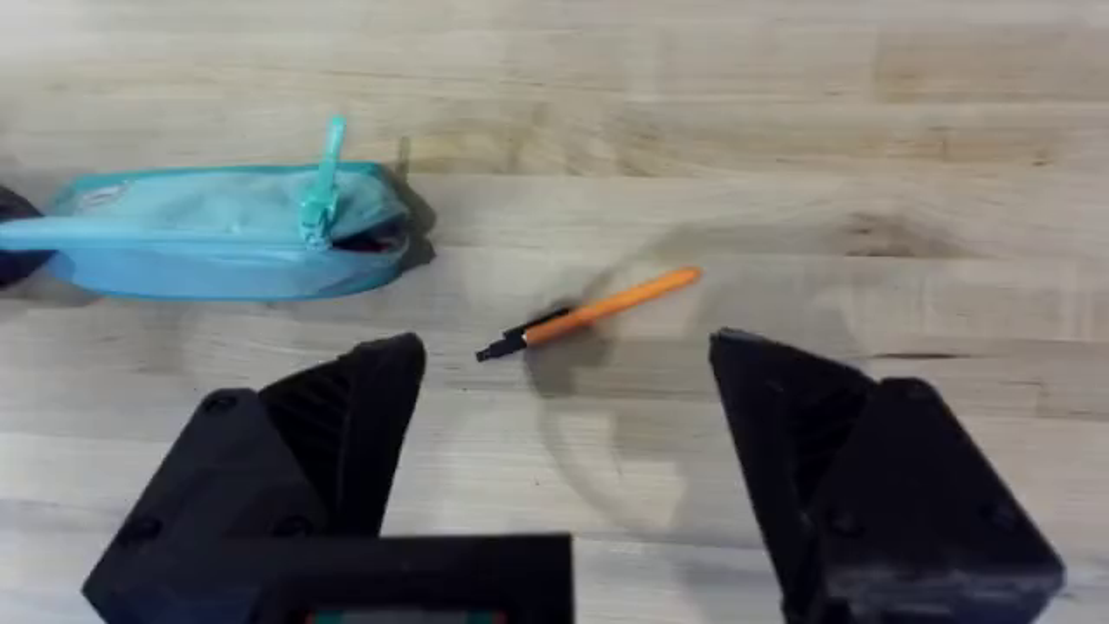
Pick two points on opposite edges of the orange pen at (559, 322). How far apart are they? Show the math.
Actual size: about 14.5 cm
Edges: (476, 356), (695, 268)
Size in pixels = sqrt((695 - 476)^2 + (356 - 268)^2) = 236 px
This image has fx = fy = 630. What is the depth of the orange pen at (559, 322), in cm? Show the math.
Distance from the camera = focal length * actual size / size in pixels = 630 * 14.5 / 236 = 38.7 cm
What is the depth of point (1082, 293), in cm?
36.5
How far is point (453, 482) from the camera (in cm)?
40.4
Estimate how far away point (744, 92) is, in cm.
38.4
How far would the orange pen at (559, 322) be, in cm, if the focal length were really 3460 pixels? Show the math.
Distance from the camera = focal length * actual size / size in pixels = 3460 * 14.5 / 236 = 212.6 cm
